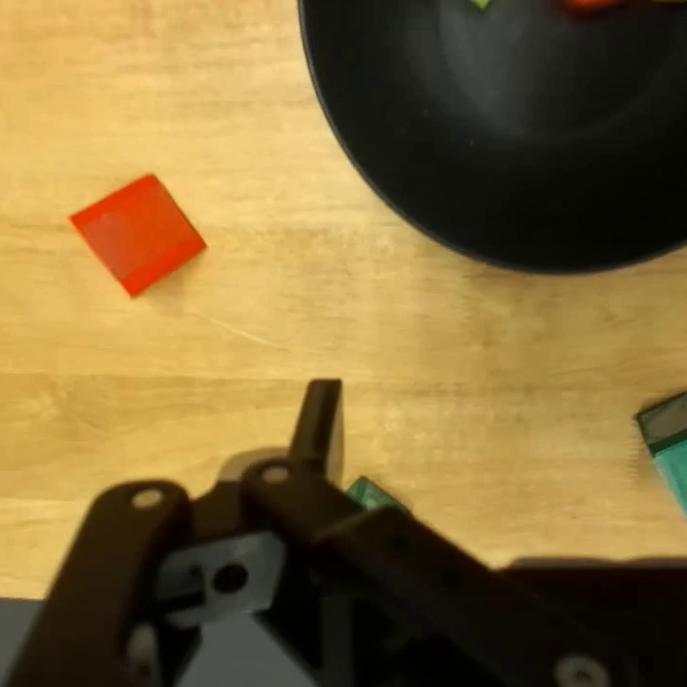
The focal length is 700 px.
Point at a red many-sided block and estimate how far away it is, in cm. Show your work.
Location: (135, 230)
Edge pixels: (110, 194), (168, 273)
Size in the image = sqrt((168 - 110)**2 + (273 - 194)**2) = 98 px
Real size ~ 4.0 cm
Depth = focal length * real size / size in the image = 700 * 4.0 / 98 = 28.6 cm
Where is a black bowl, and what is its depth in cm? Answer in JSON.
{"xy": [564, 139], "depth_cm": 28.1}
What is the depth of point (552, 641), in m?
0.072
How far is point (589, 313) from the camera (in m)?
0.315
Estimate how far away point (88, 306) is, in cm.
34.0
